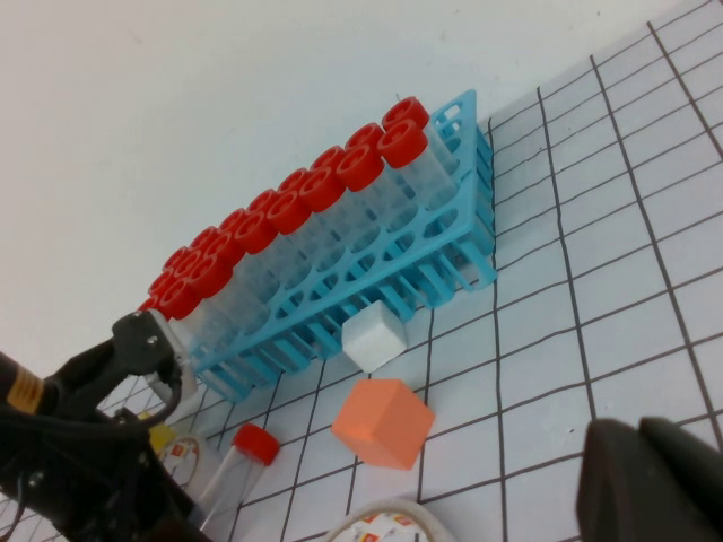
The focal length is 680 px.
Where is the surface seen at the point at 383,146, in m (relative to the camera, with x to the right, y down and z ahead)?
(0.018, -0.083, 0.418)

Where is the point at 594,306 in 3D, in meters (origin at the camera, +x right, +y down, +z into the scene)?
(0.125, 0.014, 0.356)

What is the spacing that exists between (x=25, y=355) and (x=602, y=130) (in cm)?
76.5

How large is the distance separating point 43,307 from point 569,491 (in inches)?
28.46

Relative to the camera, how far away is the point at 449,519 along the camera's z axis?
32.0 cm

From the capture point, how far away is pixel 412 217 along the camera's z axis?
0.44 metres

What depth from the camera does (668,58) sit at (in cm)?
47.4

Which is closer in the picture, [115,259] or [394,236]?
[394,236]

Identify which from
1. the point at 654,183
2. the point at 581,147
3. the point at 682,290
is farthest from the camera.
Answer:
the point at 581,147

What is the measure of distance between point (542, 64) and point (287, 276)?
0.28m

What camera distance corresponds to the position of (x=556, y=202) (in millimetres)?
440

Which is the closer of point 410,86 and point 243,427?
point 243,427

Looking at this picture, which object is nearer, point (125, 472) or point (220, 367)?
point (125, 472)

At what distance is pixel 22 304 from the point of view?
838 mm

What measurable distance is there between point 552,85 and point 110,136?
16.23 inches

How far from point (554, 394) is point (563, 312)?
54 mm

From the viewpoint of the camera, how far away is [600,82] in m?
0.51

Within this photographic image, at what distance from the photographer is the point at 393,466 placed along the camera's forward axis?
14.28 inches

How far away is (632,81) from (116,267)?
0.56 metres

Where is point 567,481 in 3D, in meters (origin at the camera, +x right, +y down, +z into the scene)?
(0.092, 0.086, 0.294)

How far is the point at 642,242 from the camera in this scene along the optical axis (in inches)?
14.44

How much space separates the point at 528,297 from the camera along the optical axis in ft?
1.29

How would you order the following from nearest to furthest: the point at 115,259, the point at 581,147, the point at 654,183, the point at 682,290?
the point at 682,290, the point at 654,183, the point at 581,147, the point at 115,259
